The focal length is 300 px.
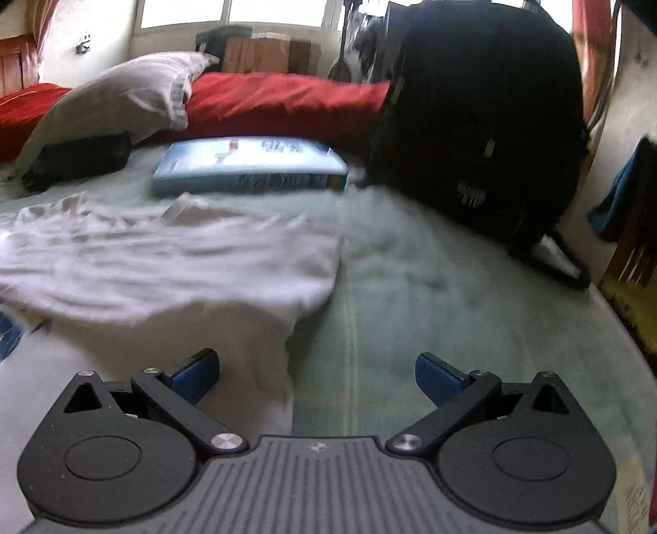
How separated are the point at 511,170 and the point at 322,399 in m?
0.381

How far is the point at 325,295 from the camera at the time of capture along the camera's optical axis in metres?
0.208

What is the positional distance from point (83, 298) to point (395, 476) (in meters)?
0.201

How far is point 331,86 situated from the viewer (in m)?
0.659

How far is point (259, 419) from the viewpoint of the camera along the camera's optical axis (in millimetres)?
124

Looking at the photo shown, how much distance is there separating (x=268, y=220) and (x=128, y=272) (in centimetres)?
13.3

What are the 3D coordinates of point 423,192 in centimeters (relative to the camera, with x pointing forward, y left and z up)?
(41.6, -15.2, 13.1)

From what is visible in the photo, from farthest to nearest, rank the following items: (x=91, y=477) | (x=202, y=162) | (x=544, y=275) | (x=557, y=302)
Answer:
(x=202, y=162)
(x=544, y=275)
(x=557, y=302)
(x=91, y=477)

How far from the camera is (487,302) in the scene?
0.818 ft

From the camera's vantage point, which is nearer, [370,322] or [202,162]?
[370,322]

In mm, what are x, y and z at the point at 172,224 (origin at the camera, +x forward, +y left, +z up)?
(260, 136, 55)

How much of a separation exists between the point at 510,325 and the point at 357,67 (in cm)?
177.9

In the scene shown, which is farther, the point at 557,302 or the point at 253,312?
the point at 557,302

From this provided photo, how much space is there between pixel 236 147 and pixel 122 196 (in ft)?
0.640

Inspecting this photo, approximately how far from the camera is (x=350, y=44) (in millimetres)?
1206

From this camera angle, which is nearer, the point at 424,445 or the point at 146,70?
the point at 424,445

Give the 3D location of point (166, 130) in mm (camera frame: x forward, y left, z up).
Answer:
(507, 304, 305)

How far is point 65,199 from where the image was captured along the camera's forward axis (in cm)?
27.6

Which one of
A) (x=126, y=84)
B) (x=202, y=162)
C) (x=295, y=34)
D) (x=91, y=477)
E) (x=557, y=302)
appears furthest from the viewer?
(x=295, y=34)

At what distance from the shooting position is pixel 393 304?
223 millimetres

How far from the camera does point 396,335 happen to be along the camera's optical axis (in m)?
0.197

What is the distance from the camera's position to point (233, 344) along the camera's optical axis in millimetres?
148

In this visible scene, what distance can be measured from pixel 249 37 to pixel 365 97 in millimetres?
1229
